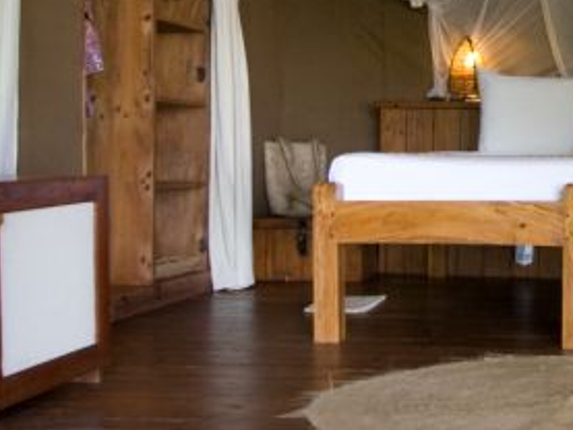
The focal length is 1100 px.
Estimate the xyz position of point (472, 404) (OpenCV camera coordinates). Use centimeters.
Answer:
(45, 46, 265)

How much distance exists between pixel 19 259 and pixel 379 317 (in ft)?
5.34

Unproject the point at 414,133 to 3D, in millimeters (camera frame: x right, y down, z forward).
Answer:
(649, -412, 5530)

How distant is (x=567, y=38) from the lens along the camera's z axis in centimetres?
522

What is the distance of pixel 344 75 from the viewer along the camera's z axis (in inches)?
233

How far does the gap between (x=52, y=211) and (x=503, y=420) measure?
1.23 m

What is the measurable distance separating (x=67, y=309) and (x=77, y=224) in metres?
0.22

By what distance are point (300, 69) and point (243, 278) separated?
1350 millimetres

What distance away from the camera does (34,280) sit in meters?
2.83

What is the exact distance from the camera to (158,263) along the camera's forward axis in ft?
15.8

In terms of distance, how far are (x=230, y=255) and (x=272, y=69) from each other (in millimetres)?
1153

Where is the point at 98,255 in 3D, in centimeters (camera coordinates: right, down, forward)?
(-48, 10, 309)

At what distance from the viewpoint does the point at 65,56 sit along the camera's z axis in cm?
409

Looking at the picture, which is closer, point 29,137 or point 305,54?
point 29,137

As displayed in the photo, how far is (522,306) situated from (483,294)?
394 mm

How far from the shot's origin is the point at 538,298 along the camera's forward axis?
177 inches

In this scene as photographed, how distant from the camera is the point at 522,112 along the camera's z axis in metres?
4.87

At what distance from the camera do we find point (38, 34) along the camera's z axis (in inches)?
154

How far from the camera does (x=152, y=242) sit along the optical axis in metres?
4.67
